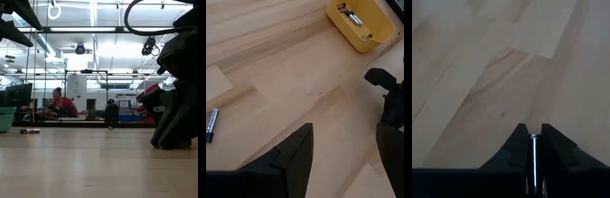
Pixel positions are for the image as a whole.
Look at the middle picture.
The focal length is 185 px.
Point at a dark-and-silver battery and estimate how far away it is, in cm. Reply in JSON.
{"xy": [210, 125], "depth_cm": 22.7}
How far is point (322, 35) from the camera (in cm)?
38.7
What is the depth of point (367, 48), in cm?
40.6
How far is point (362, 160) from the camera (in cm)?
32.7
